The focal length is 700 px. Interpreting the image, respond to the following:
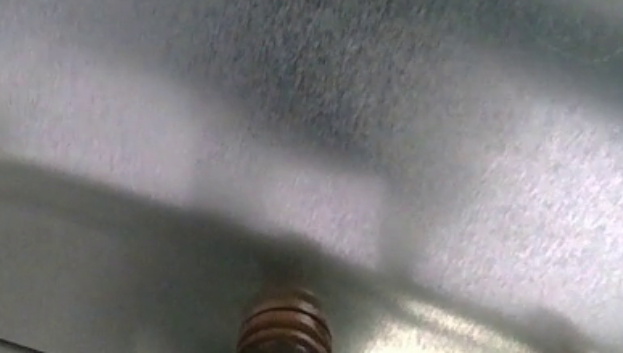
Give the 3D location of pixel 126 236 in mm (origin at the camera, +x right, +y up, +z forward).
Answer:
(-30, -9, 109)

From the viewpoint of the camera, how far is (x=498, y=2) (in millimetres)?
86

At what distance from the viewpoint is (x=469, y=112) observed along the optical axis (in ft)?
0.307

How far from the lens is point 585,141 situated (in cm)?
9.5

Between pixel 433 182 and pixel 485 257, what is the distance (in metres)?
0.015

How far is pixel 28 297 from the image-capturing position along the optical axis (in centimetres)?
11.7

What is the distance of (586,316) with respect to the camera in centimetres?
11.1

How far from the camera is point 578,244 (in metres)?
0.104

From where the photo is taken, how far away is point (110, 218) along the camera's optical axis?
108mm

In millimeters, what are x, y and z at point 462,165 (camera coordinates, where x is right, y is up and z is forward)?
(21, 2, 97)

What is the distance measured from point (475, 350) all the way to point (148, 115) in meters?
0.064

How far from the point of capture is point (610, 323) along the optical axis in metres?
0.111

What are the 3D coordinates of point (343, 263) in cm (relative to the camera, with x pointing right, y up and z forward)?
(0.5, -1.3, 10.8)

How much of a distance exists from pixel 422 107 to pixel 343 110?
1.0 centimetres

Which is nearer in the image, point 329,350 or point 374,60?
point 374,60

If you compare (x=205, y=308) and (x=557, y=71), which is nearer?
(x=557, y=71)

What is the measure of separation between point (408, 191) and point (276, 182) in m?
0.019

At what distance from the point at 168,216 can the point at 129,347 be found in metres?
0.029

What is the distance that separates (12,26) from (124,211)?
3.2 centimetres

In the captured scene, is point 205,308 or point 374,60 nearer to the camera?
point 374,60

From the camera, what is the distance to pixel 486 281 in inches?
4.22
